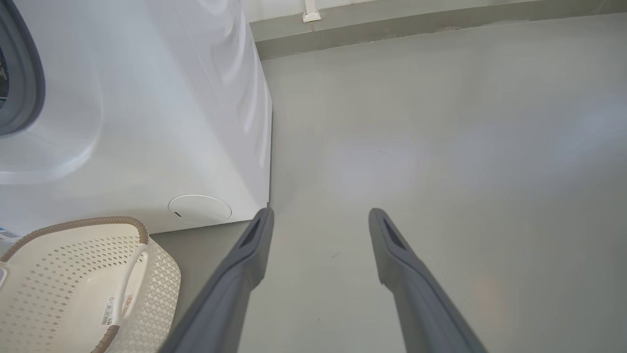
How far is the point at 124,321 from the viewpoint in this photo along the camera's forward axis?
0.916 feet

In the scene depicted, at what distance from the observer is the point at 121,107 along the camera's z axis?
0.848 feet

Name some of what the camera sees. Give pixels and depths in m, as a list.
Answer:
- round cap [200, 210]: 0.434 m

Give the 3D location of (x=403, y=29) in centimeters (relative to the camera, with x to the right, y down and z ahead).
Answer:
(33.5, -55.1, 87.4)

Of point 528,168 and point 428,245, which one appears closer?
point 428,245

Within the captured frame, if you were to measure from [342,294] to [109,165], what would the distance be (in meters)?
0.396

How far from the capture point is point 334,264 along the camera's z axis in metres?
0.417

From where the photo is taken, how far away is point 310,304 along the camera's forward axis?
0.384 metres

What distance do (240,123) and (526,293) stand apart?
0.513 meters

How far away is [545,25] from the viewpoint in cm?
82.1

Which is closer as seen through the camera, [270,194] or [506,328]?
[506,328]

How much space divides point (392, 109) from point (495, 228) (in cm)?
37.5

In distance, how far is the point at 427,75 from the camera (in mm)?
716

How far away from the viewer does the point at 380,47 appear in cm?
86.2

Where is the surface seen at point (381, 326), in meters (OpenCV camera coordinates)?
(0.101, 0.221, 0.350)

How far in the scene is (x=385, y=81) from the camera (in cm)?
73.0

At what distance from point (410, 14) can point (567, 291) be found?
36.02 inches
